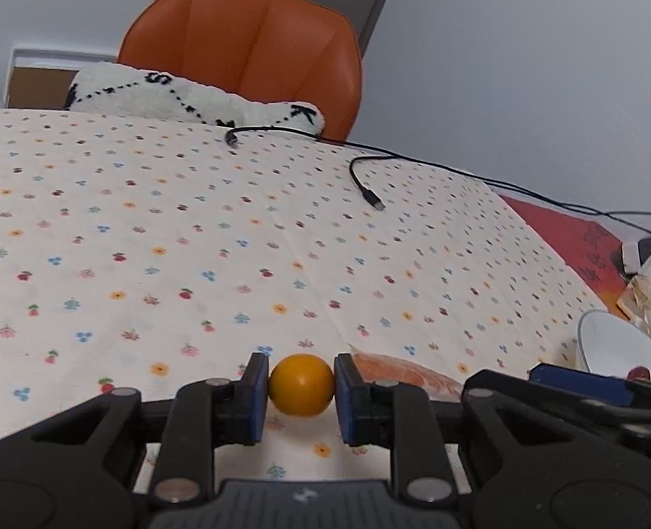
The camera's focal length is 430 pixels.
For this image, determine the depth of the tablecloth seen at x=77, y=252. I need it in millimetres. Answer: 209
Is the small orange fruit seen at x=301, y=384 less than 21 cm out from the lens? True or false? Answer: true
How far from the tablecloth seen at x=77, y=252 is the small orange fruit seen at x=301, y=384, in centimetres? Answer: 16
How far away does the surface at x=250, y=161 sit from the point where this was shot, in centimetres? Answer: 38
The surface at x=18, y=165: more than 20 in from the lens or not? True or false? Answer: false
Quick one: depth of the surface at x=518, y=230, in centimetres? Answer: 52
